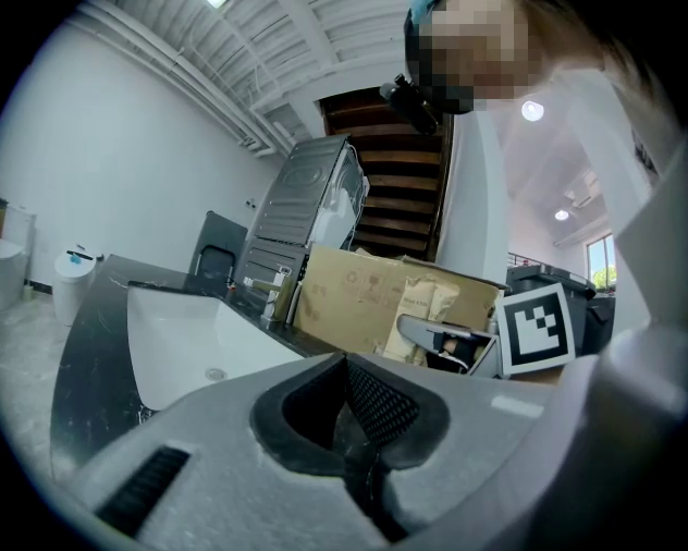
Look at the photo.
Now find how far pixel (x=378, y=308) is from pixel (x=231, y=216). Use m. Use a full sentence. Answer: Pixel (x=378, y=308) lies at a distance from pixel (x=231, y=216) of about 2.585 m.
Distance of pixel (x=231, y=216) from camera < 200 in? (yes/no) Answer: yes
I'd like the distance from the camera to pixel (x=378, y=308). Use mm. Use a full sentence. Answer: The distance from the camera to pixel (x=378, y=308) is 395 mm.
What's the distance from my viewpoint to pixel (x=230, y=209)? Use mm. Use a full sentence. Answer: Seen from the camera, pixel (x=230, y=209) lies at a depth of 2016 mm.
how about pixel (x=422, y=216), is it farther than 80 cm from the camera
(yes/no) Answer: yes
